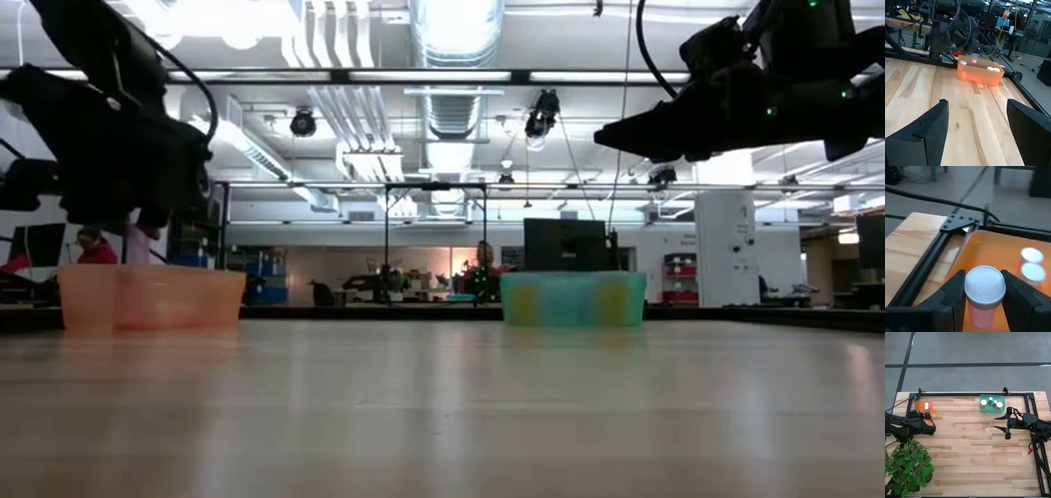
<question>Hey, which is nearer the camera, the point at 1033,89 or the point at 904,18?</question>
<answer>The point at 904,18.</answer>
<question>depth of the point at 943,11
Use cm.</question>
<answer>Around 44.8 centimeters.</answer>
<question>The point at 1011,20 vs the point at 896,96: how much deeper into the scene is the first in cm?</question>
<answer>Around 388.6 centimeters.</answer>
